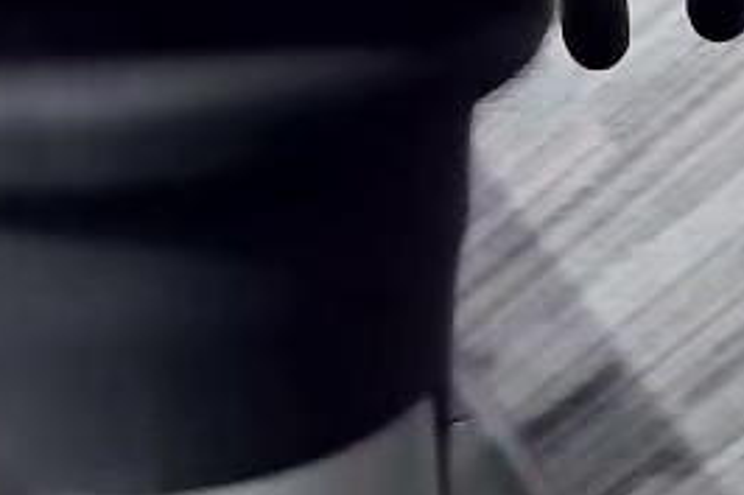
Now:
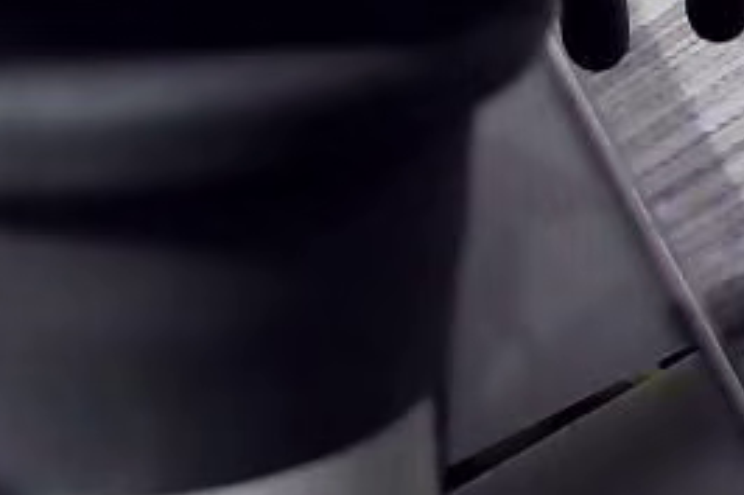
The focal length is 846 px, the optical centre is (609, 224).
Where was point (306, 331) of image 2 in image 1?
on the gripper
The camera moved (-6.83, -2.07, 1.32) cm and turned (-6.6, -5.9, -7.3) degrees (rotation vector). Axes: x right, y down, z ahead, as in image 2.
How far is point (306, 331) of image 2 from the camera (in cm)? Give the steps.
Match in image 1: it moves with the camera, so can't triangulate
Estimated depth ≈ 6.2 cm
